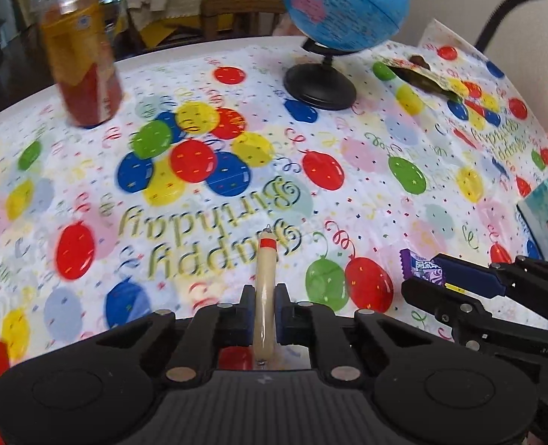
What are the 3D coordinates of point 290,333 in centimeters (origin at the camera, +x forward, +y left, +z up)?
(9.8, -0.6, -4.1)

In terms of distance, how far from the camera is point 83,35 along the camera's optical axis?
0.168 m

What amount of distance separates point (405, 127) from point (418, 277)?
237 millimetres

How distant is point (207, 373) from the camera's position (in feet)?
0.195

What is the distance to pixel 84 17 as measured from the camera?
15.7 cm

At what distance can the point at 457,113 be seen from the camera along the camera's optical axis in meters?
0.366

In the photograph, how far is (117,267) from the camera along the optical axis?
0.616 feet

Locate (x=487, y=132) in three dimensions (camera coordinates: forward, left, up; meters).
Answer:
(0.354, -0.360, 0.152)

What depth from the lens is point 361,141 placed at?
0.290 meters

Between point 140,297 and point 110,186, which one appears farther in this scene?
point 110,186

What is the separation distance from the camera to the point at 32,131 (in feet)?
0.795

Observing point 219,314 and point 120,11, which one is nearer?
point 219,314

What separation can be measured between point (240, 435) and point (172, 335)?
5.2 centimetres

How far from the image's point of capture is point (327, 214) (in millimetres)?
236

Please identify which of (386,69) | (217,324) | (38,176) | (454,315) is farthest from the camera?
(386,69)

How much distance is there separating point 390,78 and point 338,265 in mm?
298

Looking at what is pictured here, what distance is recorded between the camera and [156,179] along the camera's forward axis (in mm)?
231

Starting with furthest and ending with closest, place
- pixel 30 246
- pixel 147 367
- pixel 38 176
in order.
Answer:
1. pixel 38 176
2. pixel 30 246
3. pixel 147 367

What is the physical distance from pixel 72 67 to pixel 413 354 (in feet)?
1.044

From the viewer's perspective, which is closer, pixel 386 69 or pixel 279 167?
pixel 279 167

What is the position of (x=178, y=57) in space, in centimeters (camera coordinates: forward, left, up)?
(33.6, 13.5, 23.8)

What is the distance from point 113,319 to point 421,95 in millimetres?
493
